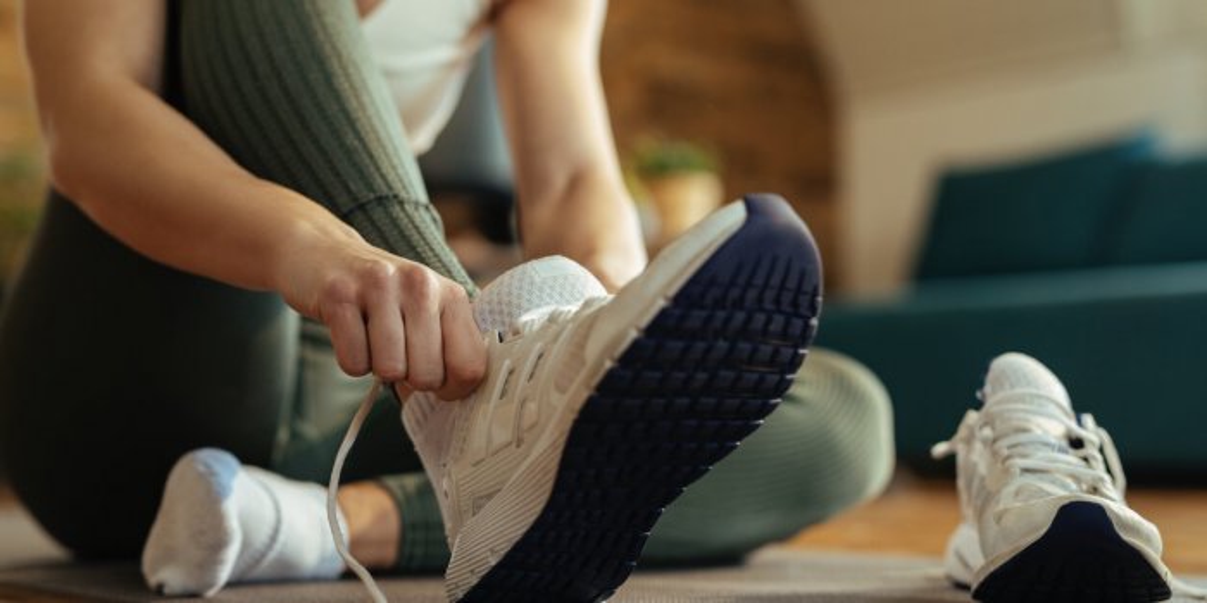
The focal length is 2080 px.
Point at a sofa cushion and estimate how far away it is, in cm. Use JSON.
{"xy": [1028, 212], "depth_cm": 420.9}
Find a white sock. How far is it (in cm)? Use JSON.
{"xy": [235, 528], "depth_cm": 151.2}
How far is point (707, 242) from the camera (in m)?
1.17
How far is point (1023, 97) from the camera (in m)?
4.67
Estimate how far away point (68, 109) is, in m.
1.42
